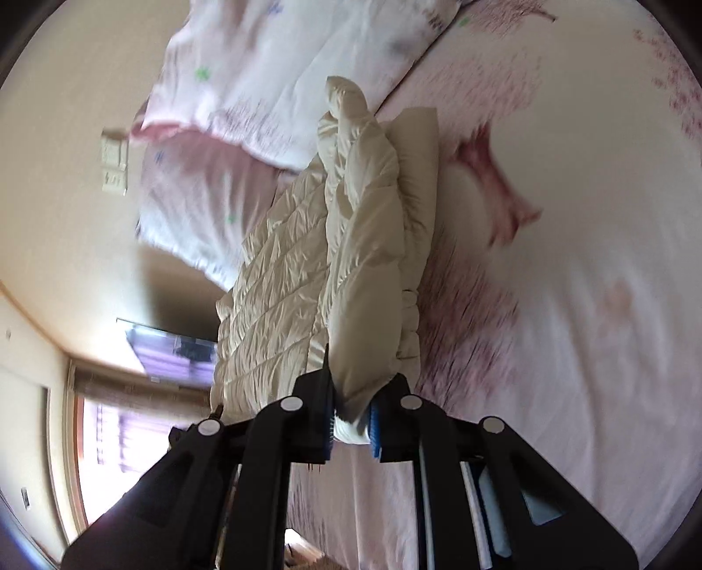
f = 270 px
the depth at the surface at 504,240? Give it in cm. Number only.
12.0
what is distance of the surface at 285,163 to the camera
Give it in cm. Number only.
40.9
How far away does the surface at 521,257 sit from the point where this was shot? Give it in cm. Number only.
11.0
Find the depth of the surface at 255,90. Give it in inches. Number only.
10.6
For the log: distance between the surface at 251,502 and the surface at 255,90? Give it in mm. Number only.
392
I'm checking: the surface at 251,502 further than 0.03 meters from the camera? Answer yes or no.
Yes.
